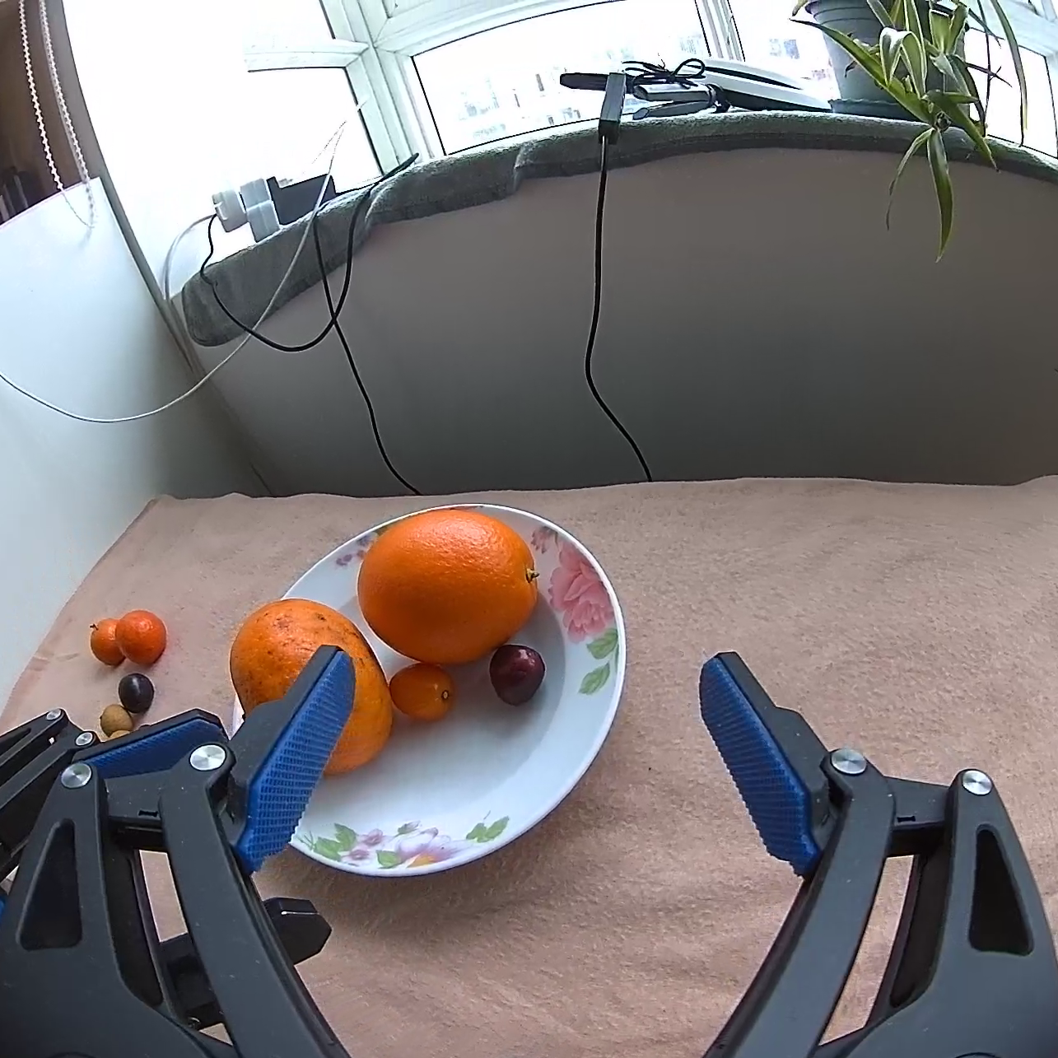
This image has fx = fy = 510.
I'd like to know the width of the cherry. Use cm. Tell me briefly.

Around 2.2cm across.

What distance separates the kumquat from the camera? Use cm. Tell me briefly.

Approximately 19.2cm.

